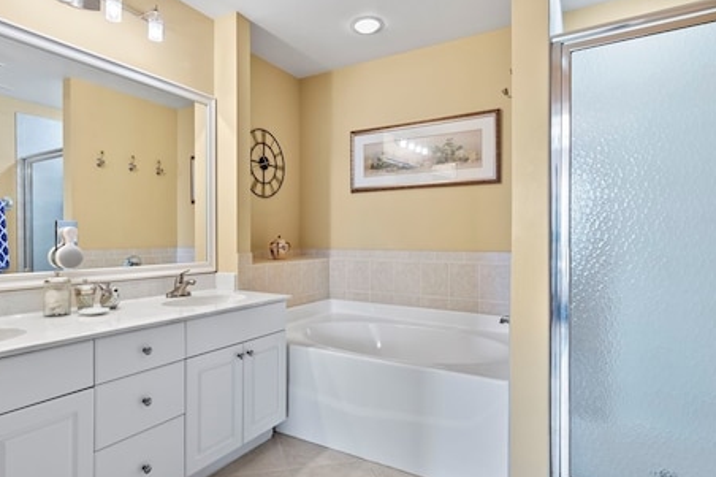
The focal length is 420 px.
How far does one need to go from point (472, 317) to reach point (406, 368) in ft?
3.11

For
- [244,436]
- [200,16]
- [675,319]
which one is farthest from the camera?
[200,16]

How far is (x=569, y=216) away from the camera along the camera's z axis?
5.70 feet

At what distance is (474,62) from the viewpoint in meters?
2.91

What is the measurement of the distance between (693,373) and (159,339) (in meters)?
1.96

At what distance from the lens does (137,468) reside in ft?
4.72

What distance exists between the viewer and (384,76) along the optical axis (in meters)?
3.21

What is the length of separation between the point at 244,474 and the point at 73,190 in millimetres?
1542

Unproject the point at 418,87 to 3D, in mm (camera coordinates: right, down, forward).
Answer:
(418, -1078, 3087)

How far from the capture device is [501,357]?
2.46 meters

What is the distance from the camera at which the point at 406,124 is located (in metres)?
3.12

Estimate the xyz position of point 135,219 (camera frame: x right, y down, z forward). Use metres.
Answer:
(-1.17, -0.10, 2.08)

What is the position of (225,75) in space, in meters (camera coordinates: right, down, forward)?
(-0.81, -0.99, 2.49)

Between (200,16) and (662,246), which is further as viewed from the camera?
(200,16)

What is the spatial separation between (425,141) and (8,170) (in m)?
2.44

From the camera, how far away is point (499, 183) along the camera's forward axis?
9.25 feet

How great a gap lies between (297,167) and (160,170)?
142 centimetres

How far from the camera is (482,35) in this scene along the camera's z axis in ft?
9.42

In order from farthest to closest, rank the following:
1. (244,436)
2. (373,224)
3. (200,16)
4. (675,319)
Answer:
(373,224)
(200,16)
(244,436)
(675,319)

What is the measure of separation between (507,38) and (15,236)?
9.56 ft

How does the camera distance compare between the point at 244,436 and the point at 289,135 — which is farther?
the point at 289,135

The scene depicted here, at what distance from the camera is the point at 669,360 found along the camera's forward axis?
1644 millimetres

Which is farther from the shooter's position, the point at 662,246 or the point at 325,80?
the point at 325,80
